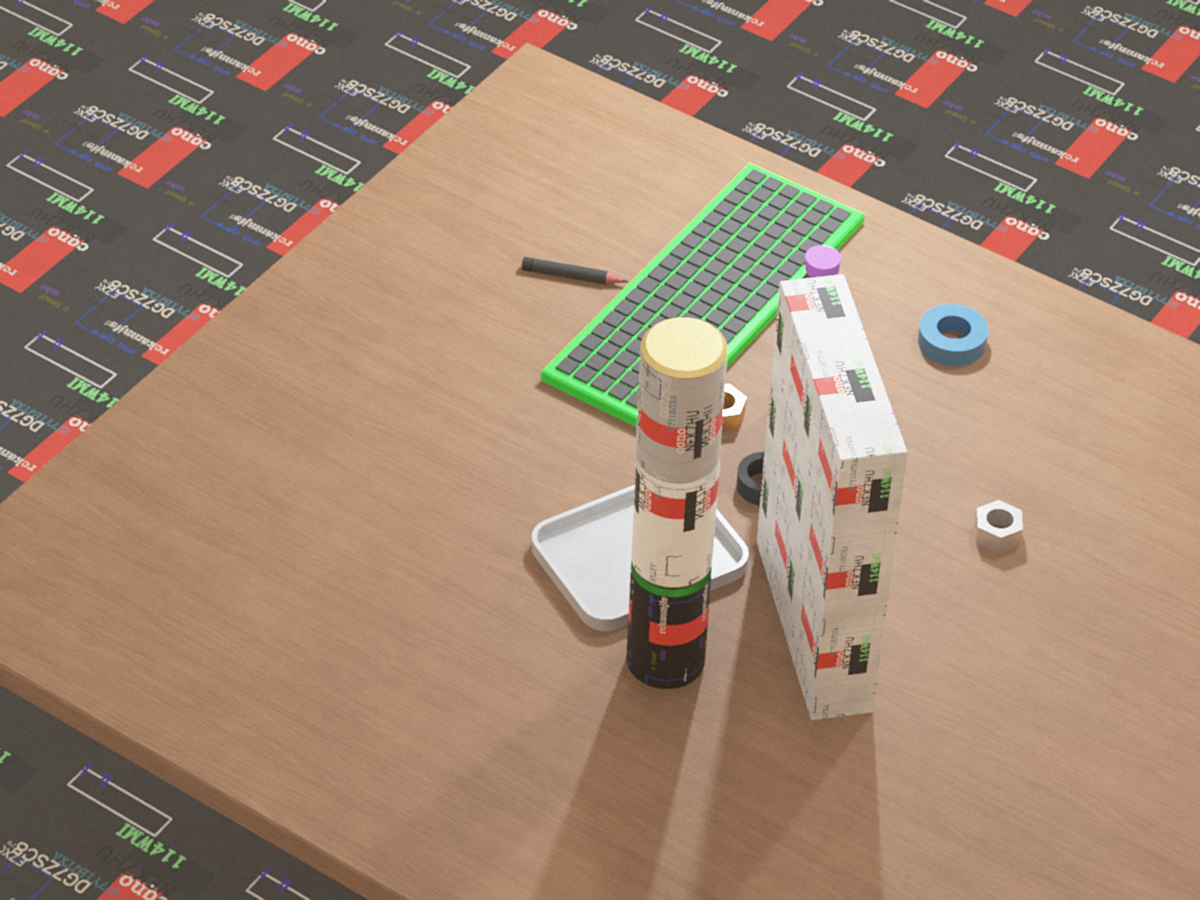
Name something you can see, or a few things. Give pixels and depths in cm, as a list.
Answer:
- can (667, 631): 266.2 cm

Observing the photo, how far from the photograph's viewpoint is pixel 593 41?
451.5 cm

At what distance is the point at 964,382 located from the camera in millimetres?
2986

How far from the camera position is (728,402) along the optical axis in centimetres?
294.8

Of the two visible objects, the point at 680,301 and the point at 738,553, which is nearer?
the point at 738,553

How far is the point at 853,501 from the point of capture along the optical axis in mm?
2516

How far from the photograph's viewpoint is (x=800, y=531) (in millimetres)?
2653

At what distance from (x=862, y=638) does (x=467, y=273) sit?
2.085ft

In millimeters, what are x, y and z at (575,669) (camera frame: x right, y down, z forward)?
(-20, 183, 2731)

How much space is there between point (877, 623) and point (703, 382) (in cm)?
28.7

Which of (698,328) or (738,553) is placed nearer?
(698,328)

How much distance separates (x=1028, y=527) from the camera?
2.86m

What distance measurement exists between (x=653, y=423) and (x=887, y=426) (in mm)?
179

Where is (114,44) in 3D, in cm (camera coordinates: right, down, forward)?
(-66.5, -55.5, 448.3)

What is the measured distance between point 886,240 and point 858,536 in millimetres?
637

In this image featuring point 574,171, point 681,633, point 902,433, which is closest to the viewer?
point 681,633

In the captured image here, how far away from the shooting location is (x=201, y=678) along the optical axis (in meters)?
2.71

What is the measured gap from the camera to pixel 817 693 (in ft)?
8.78
